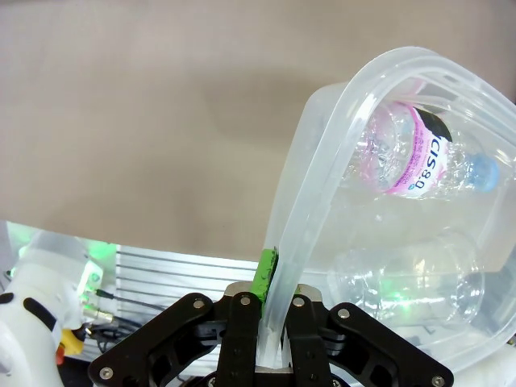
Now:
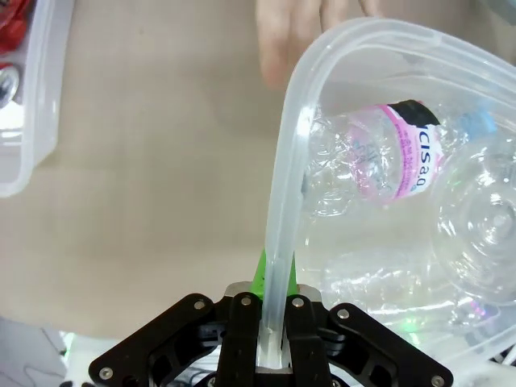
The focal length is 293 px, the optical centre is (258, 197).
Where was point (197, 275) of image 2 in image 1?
[195, 148]
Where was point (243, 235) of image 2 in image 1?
[259, 105]
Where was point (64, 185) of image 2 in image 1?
[70, 21]
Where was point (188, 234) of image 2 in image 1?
[197, 91]
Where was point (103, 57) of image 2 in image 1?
out of view
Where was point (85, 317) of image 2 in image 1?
[44, 200]
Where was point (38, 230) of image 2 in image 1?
[21, 75]
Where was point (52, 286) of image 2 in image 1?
[14, 153]
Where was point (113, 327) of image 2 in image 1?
[75, 217]
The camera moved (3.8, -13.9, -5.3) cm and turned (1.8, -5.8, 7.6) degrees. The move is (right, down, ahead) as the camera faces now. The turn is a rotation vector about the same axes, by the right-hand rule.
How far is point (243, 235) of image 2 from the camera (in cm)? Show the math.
Same point in image 1: (259, 105)
Lens distortion: small
Corrected for the turn = (259, 105) rotated by (-1.8, 5.8, -7.6) degrees = (277, 113)
Parallax in y = 113 - 235 = -122 px
Pixels from centre = 113 - 197 = -84 px
Depth = (focal length * move down - pixels from centre * move ahead) / parallax = (293 * (-13.9) - (-84) * (-5.3)) / (-122) = (-4072.7 - 445.2) / (-122) = -4517.9 / (-122) = 37.0 cm
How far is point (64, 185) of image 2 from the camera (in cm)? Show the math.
Same point in image 1: (70, 21)
Lens distortion: too large to triangulate
Depth by eye ≈ 30.2 cm
